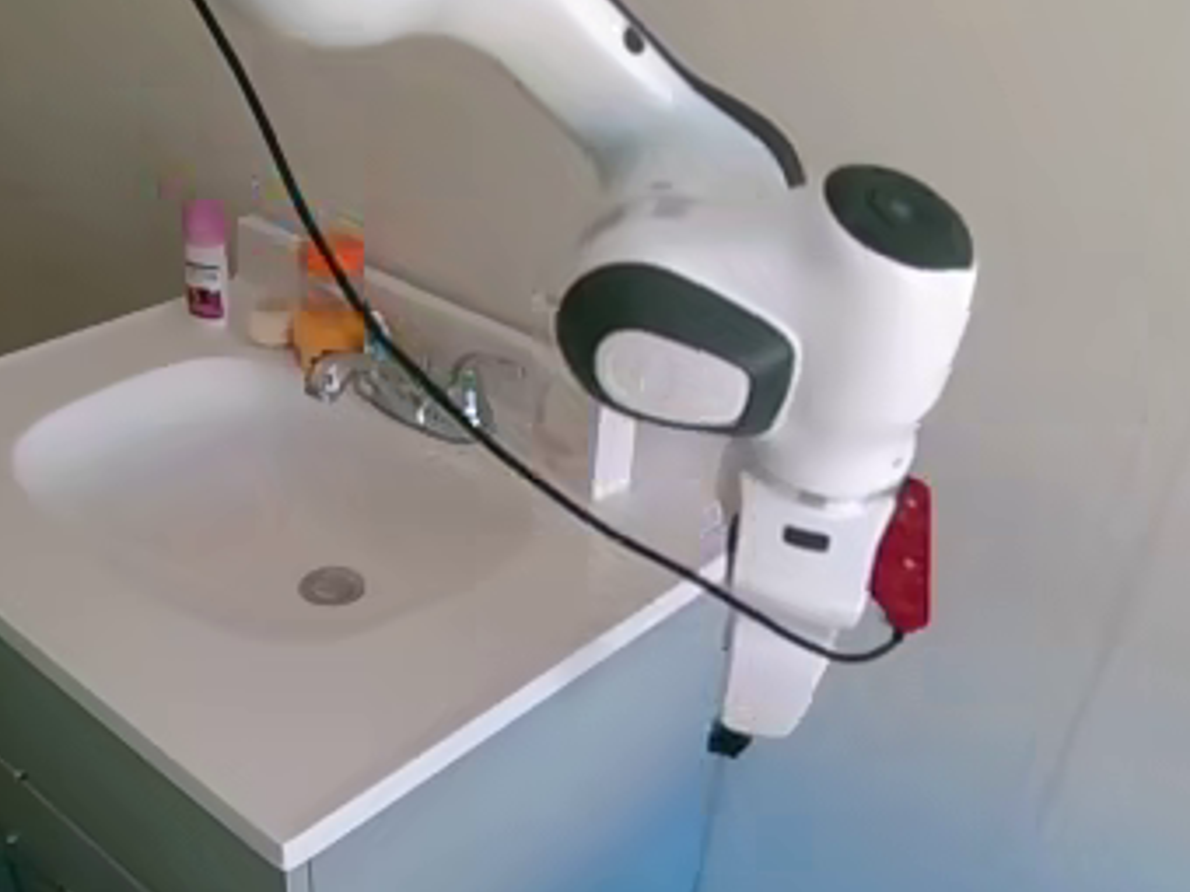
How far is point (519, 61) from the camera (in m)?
0.64
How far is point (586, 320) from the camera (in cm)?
60.4
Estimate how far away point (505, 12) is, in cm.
61.5
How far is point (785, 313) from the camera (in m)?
0.58
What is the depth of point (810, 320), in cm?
58.3
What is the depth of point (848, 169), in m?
0.58
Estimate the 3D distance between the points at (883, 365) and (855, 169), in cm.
8.3
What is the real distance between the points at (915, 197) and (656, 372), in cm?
12.9
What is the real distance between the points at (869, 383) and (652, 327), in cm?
9.7
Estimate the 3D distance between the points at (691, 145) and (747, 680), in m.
0.26
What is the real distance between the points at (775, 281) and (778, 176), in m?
0.12
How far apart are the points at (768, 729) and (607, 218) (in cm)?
25.9
